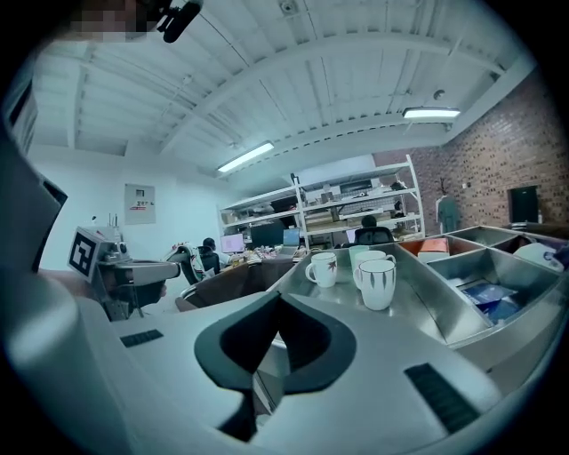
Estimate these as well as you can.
Prompt: Tell me which of the surface at (177, 266) and the surface at (309, 224) is more distant from the lens.
Response: the surface at (309, 224)

Prompt: Tell me which of the surface at (257, 116) and the surface at (390, 249) is more distant from the lens.
Response: the surface at (257, 116)

Prompt: Tell me which of the surface at (190, 177) and the surface at (387, 204) is more distant from the lens.
Response: the surface at (387, 204)

Prompt: Please report the distance between the lens and the surface at (171, 170).
Response: approximately 1.89 m

Prompt: What's the distance between the surface at (257, 116) and the surface at (190, 177)?
Response: approximately 1.86 m

Prompt: Distance of the surface at (390, 249) relative to the surface at (309, 224)?
Response: approximately 1.86 m

